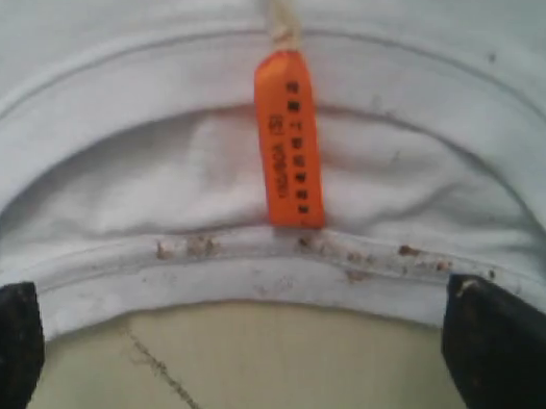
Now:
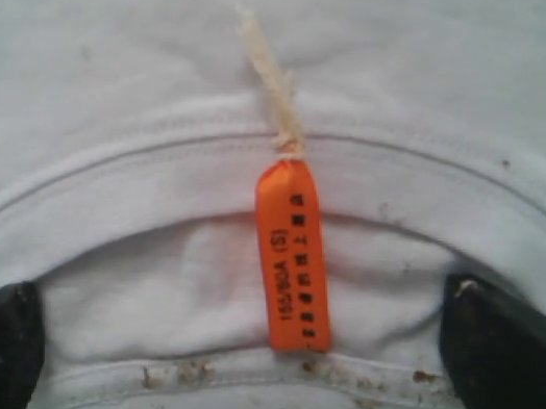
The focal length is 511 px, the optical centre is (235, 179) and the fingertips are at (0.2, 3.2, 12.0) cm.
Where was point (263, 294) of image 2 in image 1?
[262, 174]
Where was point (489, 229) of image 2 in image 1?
[474, 120]
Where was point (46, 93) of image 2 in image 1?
out of view
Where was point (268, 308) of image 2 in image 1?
[266, 187]
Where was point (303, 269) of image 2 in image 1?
[298, 151]
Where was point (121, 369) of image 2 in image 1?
[136, 243]
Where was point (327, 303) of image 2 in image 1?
[321, 185]
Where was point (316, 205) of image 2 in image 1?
[310, 93]
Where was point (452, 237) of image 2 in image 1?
[440, 128]
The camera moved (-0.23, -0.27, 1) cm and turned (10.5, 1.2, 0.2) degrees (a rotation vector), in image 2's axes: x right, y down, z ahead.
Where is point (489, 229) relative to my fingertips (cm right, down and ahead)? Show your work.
Same point in image 1: (474, 120)
Lens distortion: small
Without the rotation = (474, 120) rotated by (-10.5, -1.2, -0.2) degrees = (460, 213)
Parallax in x = 460 - 489 = -29 px
Pixels from centre = 460 - 235 = 225 px
Depth = (focal length * move right - pixels from centre * move ahead) / parallax = (511 * (-0.23) - 225 * 1) / (-29) = (-117.53 - 225) / (-29) = -342.53 / (-29) = 11.8 cm
Right of the camera = (x - centre x) * depth / focal length = (489 - 235) * 11.8 / 511 = 5.9 cm
Down from the camera = (y - centre y) * depth / focal length = (229 - 179) * 11.8 / 511 = 1.2 cm
Offset = (right, down, depth) - fingertips = (5.9, 1.2, 11.8) - (0.2, 3.2, 12.0) = (5.7, -2.0, -0.2) cm
Between the fingers? no
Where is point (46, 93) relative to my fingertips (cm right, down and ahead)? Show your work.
Same point in image 1: out of view, so can't triangulate
Depth by eye ≈ 11.1 cm
Right of the camera = (x - centre x) * depth / focal length = (46 - 235) * 11.1 / 511 = -4.1 cm
Down from the camera = (y - centre y) * depth / focal length = (93 - 179) * 11.1 / 511 = -1.9 cm
Offset = (right, down, depth) - fingertips = (-4.1, -1.9, 11.1) - (0.2, 3.2, 12.0) = (-4.3, -5.1, -0.9) cm
Between the fingers? no
